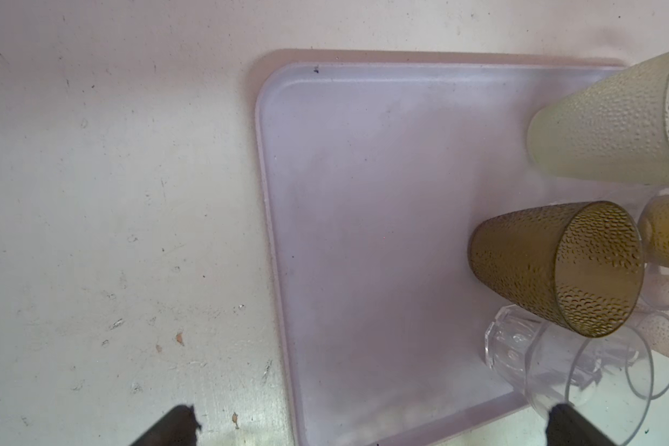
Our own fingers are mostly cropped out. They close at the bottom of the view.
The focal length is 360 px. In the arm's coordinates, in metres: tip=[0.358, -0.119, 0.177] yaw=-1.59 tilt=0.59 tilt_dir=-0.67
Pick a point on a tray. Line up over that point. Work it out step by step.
Tray: at (394, 159)
Going straight down, the gripper lands at: (281, 303)
Error right in the picture ≈ 0.083 m
Error up in the picture ≈ 0.093 m
Picture right, in the arm's axes = (cos(yaw), sin(yaw)) = (cos(-1.59), sin(-1.59)) = (-0.019, -1.000)
Picture up, in the arm's axes = (-sin(yaw), cos(yaw)) = (1.000, -0.019)
Move = error right × picture right + error up × picture up = 0.083 × (-0.019, -1.000) + 0.093 × (1.000, -0.019) = (0.091, -0.085) m
Goal = tip + move = (0.358, -0.119) + (0.091, -0.085) = (0.449, -0.204) m
Length of the move = √(0.091² + (-0.085)²) = 0.125 m
Lined up to begin with (within 0.02 m)? 0.125 ≥ 0.02, so no
